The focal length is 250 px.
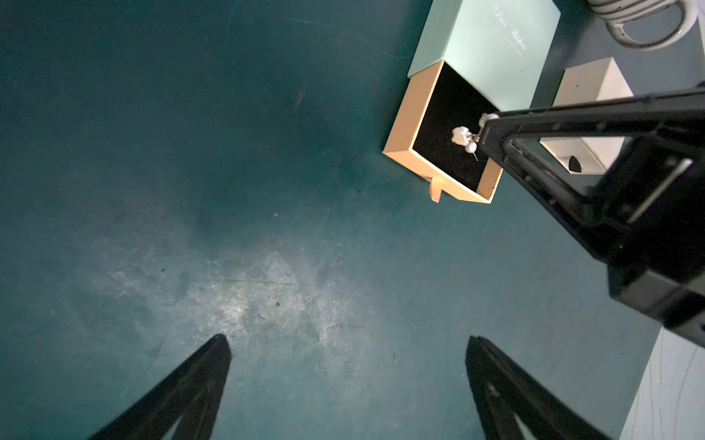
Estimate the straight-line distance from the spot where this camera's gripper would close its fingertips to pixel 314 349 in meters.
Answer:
0.098

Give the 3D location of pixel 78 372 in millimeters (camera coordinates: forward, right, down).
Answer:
(126, -140, 76)

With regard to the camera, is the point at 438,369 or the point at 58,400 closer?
the point at 58,400

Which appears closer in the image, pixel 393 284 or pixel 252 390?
pixel 252 390

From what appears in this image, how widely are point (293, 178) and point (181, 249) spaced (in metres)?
0.073

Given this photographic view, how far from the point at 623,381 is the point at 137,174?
2.558 feet

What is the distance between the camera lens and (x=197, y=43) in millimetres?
127

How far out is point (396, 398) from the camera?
8.73 inches

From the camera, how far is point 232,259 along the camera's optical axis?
149 millimetres

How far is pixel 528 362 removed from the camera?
1.015ft

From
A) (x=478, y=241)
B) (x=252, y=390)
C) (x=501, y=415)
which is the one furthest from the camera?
(x=478, y=241)

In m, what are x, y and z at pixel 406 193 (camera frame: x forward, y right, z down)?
(0.194, 0.044, -0.016)

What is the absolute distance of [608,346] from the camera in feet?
1.348

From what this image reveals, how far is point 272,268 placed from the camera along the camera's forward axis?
15.9cm

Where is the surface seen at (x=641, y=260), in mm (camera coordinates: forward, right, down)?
(87, 103, 15)

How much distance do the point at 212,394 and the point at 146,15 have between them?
15.8cm

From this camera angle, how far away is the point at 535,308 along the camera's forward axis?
11.71 inches

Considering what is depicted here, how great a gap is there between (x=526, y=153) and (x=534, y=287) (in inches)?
9.65

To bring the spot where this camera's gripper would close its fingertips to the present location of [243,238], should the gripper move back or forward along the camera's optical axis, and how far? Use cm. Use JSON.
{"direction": "forward", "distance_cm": 5.4}

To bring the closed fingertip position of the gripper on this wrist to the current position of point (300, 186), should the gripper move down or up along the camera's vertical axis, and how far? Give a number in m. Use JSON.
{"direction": "up", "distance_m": 0.067}

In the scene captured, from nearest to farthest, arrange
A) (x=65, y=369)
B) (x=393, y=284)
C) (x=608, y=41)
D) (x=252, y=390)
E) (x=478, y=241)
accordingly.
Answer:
(x=65, y=369)
(x=252, y=390)
(x=393, y=284)
(x=478, y=241)
(x=608, y=41)

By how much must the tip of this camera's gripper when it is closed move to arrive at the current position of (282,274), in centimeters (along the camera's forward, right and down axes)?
(6.7, -4.5, -1.4)

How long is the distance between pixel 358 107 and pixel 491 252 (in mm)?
188

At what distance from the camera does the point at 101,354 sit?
0.423 feet

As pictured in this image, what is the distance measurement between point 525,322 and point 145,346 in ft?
1.191

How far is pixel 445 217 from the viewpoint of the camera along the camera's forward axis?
0.215 metres

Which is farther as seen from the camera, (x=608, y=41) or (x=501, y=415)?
(x=608, y=41)
